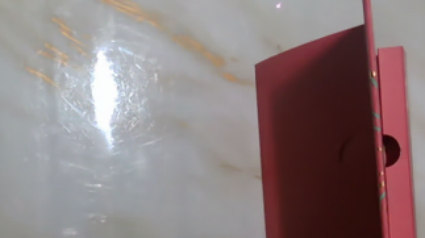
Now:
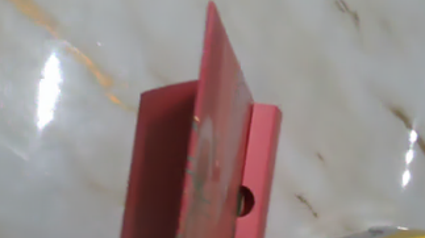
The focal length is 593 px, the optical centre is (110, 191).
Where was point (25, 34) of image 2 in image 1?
[131, 33]
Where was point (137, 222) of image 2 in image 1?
[280, 193]
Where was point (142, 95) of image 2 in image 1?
[257, 66]
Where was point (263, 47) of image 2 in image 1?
out of view
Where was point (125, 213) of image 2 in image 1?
[264, 187]
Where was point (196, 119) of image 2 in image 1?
[379, 71]
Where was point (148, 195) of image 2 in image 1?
[287, 164]
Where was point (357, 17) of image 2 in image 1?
out of view
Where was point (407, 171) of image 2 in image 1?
out of view
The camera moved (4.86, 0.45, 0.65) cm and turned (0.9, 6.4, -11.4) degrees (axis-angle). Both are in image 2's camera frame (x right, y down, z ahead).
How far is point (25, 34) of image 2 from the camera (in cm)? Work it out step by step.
Same point in image 1: (131, 33)
Lens distortion: small
With the camera's turn undone = (131, 33) rotated by (-0.9, -6.4, 11.4) degrees = (95, 44)
Shift in x = 95 − 25 = 70 px
Pixels from centre = 95 − 110 = -15 px
Depth = (focal length × move right − pixels from centre × move ahead) ÷ shift = (593 × 4.86 − (-15) × 0.65) ÷ 70 = (2881.98 − (-9.75)) ÷ 70 = 2891.73 ÷ 70 = 41.3 cm
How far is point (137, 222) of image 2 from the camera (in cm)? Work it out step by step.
Same point in image 1: (280, 193)
Lens distortion: small
With the camera's turn undone = (280, 193) rotated by (-0.9, -6.4, 11.4) degrees = (206, 228)
Shift in x = 206 − 137 = 69 px
Pixels from centre = 206 − 110 = 96 px
Depth = (focal length × move right − pixels from centre × move ahead) ÷ shift = (593 × 4.86 − 96 × 0.65) ÷ 69 = (2881.98 − 62.4) ÷ 69 = 2819.58 ÷ 69 = 40.9 cm
